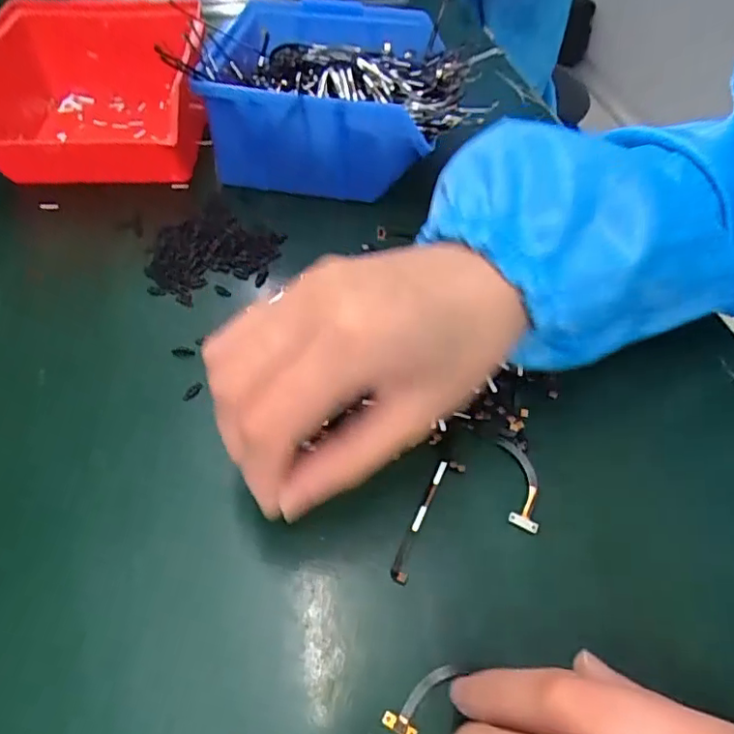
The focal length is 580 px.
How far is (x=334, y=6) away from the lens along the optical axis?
37.6cm

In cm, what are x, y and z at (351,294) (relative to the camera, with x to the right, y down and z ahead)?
(-0.5, -2.1, 17.1)

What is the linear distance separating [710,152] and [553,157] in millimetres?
109

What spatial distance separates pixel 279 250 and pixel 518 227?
149mm

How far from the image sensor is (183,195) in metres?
0.350

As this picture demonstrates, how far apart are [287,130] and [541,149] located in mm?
153

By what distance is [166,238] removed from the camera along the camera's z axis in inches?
12.36

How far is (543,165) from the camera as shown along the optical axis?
0.212m

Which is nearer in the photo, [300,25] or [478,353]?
[478,353]

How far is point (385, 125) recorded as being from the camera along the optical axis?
0.985ft

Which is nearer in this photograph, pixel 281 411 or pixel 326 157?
pixel 281 411

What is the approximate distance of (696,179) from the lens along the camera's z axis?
272mm

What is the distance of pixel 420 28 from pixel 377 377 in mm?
289

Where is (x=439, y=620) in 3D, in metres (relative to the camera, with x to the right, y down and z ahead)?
(0.026, 0.091, 0.210)

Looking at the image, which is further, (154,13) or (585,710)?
(154,13)

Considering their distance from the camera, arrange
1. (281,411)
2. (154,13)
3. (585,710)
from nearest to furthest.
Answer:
(585,710)
(281,411)
(154,13)

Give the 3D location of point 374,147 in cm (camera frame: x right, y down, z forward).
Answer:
(0.4, -11.9, 31.5)

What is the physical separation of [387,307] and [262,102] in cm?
18.8

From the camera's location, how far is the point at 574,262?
0.205 meters

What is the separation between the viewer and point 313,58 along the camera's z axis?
35.7cm

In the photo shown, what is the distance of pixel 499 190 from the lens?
0.216 metres

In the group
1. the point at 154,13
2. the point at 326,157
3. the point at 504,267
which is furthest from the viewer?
the point at 154,13

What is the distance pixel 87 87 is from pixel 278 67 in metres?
0.152
